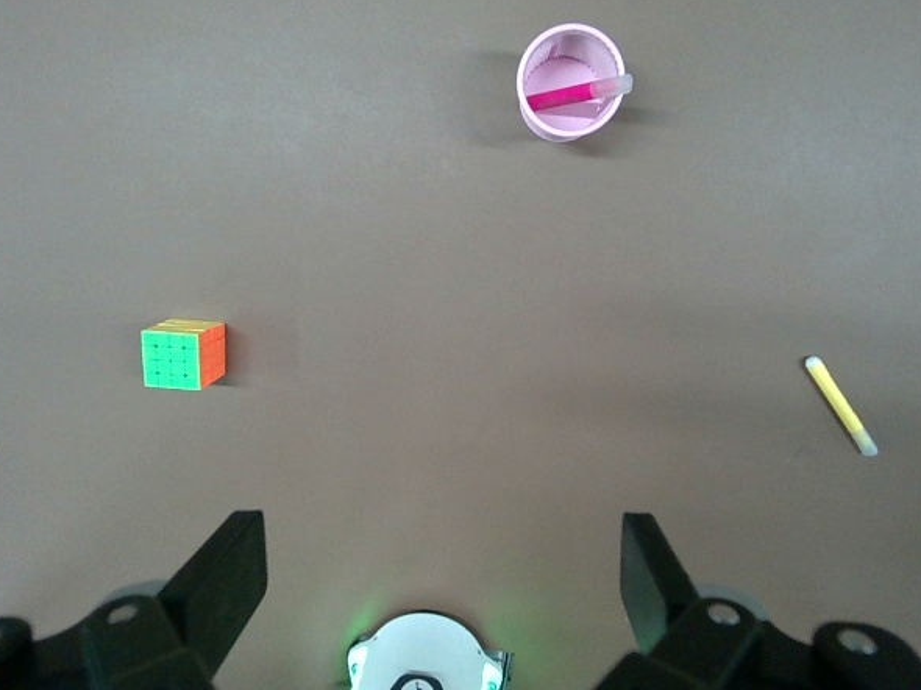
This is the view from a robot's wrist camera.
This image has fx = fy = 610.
To aim at the pink marker at (x=608, y=88), must I shift up or down in what my camera sees? -> up
Compared with the jaws, is the pink marker at (x=608, y=88) on the left or the right? -> right
How far must you still advance to be level with the pink marker at (x=608, y=88)? I need it in centimetres. A rough figure will do. Digits only. -> 36
